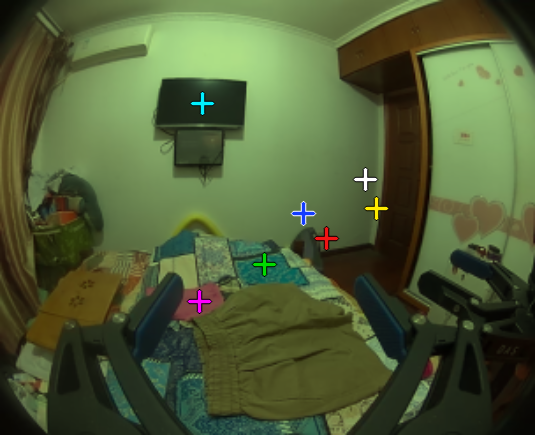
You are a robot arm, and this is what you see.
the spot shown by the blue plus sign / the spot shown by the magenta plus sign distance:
5.1 ft
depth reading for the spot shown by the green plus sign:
2.7 ft
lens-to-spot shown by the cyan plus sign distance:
4.6 ft
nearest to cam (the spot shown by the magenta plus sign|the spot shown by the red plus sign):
the spot shown by the magenta plus sign
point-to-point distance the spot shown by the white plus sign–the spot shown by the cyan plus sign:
6.4 ft
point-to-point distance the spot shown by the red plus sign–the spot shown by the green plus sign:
5.0 ft
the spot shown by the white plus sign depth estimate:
7.3 ft
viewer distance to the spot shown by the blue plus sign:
6.6 ft
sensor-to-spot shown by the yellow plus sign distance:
7.7 ft
